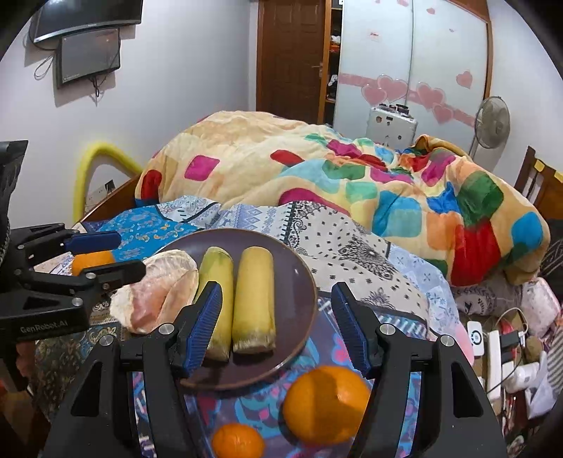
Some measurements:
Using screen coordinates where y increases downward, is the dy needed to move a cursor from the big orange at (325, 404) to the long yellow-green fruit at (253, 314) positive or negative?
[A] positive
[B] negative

B

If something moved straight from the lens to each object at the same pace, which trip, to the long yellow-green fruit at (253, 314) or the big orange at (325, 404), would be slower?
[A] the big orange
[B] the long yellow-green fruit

B

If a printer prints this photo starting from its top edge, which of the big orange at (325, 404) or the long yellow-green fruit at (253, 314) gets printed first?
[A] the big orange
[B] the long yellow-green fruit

B

